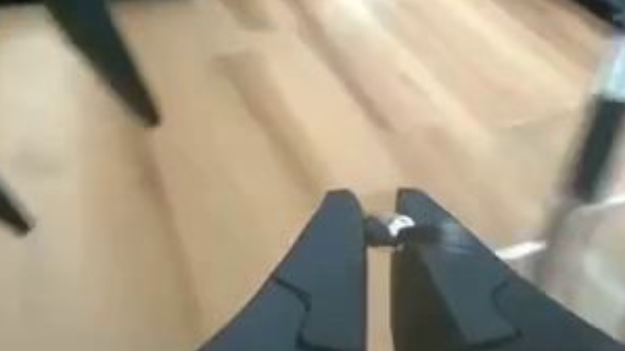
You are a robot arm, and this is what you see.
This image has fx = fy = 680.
what depth is the spot at (611, 291) at
Round it.
The spot at (611, 291) sits 13 inches from the camera.
camera to the spot at (124, 308) distance pls
Round it.
The spot at (124, 308) sits 12 inches from the camera.
Does the spot at (159, 329) or the spot at (279, 40) sit farther from the camera?
Of the spot at (159, 329) and the spot at (279, 40), the more distant from the viewpoint is the spot at (279, 40).
Camera-to-spot at (299, 289) range? Round it.
The distance between the camera and the spot at (299, 289) comes out to 3 inches.
What's the depth to the spot at (241, 243)? Round it.
The camera is separated from the spot at (241, 243) by 14 inches.
What's the depth to the spot at (414, 86)? Round it.
The depth of the spot at (414, 86) is 18 inches.
